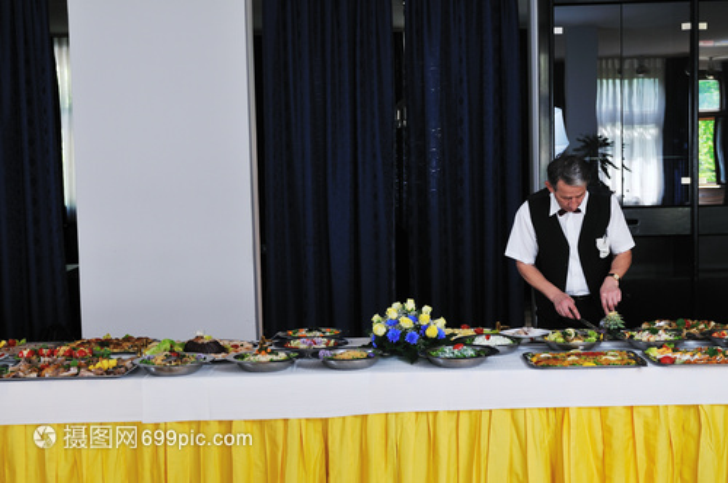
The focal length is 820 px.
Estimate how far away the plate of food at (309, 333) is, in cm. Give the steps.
Edges: (275, 334), (342, 331)
Physical size: about 26.9 cm
Size in pixels = sqrt((342 - 275)^2 + (334 - 331)^2) = 67 px
Distance = focal length * physical size / size in pixels = 820 * 26.9 / 67 = 329.2 cm
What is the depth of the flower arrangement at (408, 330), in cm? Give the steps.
Edges: (371, 331), (445, 331)
Physical size: about 26.1 cm
Size in pixels = 445 - 371 = 74 px
Distance = focal length * physical size / size in pixels = 820 * 26.1 / 74 = 289.2 cm
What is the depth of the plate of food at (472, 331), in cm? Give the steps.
Edges: (447, 335), (498, 330)
Physical size: about 20.0 cm
Size in pixels = sqrt((498 - 447)^2 + (335 - 330)^2) = 51 px
Distance = focal length * physical size / size in pixels = 820 * 20.0 / 51 = 321.6 cm
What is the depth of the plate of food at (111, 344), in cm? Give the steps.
Edges: (67, 344), (150, 344)
Physical size: about 32.2 cm
Size in pixels = 150 - 67 = 83 px
Distance = focal length * physical size / size in pixels = 820 * 32.2 / 83 = 318.1 cm
